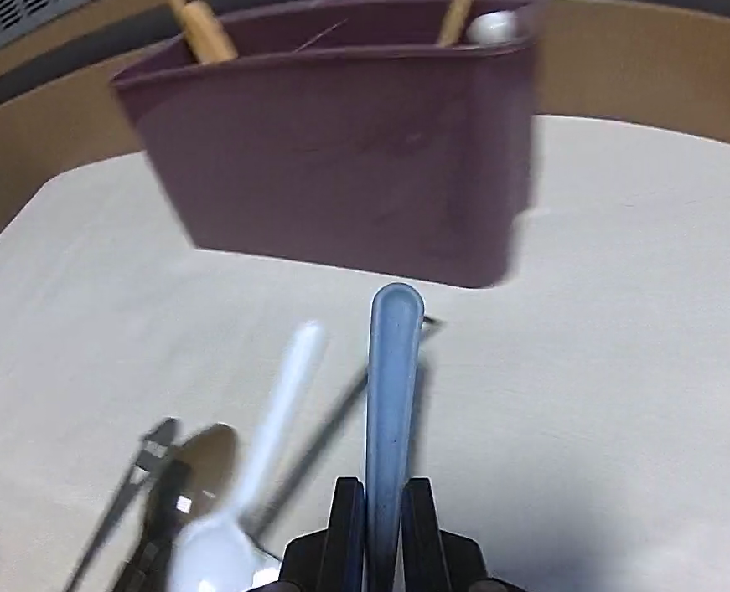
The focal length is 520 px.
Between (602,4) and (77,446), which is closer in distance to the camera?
(77,446)

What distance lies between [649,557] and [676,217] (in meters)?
0.174

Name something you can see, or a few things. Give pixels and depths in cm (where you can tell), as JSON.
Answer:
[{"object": "maroon holder", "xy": [353, 162], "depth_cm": 19.1}, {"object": "blue spoon", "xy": [390, 397]}]

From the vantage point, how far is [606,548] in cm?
12.9

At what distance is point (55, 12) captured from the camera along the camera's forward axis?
30.9 cm

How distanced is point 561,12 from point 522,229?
0.482ft

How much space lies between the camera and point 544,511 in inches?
5.59

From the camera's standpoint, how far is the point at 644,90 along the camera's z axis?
0.274 m

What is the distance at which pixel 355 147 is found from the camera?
0.185m

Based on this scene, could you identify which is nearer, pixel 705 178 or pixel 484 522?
pixel 484 522

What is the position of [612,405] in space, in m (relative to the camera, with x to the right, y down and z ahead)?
(0.087, 0.037, 0.163)

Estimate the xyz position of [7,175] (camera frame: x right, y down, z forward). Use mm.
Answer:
(-378, -141, 444)

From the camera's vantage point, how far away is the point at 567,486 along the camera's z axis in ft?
0.480

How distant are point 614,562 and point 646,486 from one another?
2.8cm

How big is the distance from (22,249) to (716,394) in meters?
0.439

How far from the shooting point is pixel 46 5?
30.4cm

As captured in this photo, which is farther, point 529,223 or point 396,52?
point 529,223

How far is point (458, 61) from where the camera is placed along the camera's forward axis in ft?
0.475
